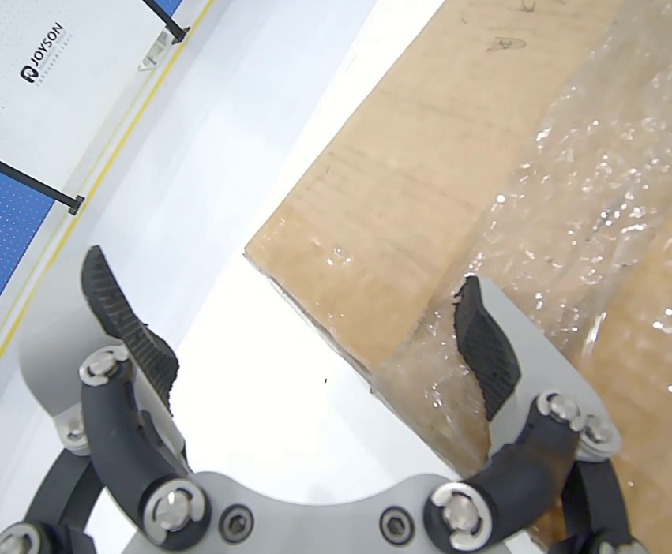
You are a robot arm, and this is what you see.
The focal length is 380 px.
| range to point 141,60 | 236.7 cm |
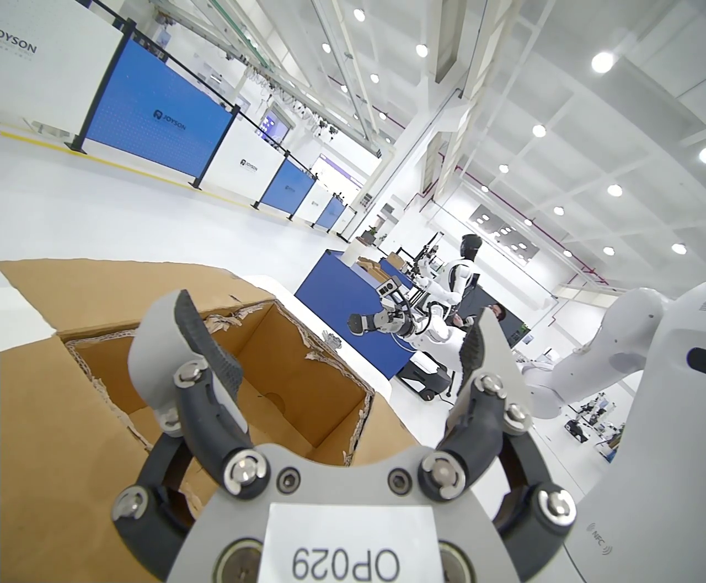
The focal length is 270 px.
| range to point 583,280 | 691.2 cm |
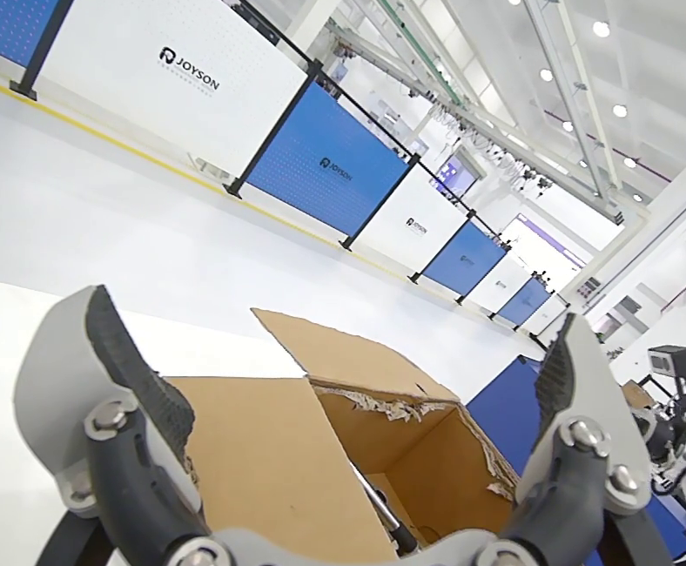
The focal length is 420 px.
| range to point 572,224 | 860.9 cm |
